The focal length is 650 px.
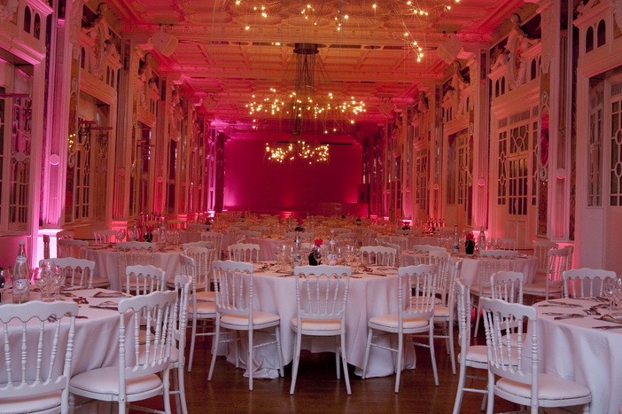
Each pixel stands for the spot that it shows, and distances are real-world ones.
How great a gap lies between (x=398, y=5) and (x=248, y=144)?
2742 centimetres

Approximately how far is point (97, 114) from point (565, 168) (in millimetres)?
8183

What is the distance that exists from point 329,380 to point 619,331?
258 centimetres

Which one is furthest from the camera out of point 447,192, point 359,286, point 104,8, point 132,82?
point 447,192

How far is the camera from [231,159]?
3356 cm

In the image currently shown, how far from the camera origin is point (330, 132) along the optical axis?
97.4 feet

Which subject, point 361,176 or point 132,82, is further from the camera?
point 361,176

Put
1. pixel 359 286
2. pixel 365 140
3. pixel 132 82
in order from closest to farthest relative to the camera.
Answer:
pixel 359 286
pixel 132 82
pixel 365 140

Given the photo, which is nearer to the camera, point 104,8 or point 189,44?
point 104,8

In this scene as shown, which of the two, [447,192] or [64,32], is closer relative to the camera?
[64,32]

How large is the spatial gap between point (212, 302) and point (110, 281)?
1753mm

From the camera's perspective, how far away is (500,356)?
12.9 feet

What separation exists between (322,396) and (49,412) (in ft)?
7.98

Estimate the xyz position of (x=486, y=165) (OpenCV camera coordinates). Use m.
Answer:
(3.55, -0.84, 13.10)

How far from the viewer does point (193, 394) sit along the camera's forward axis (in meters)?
5.18

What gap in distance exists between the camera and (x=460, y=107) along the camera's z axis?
1477 cm

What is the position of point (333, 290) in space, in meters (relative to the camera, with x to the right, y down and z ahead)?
(0.20, 0.74, 5.75)

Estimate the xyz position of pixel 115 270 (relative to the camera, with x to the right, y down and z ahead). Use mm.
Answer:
(-2280, 744, 7504)

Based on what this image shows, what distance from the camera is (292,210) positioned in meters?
33.4

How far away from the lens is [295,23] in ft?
40.6

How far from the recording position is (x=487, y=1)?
11.0m

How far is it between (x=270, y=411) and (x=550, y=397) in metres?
2.03

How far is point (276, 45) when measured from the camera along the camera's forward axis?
14.1 meters
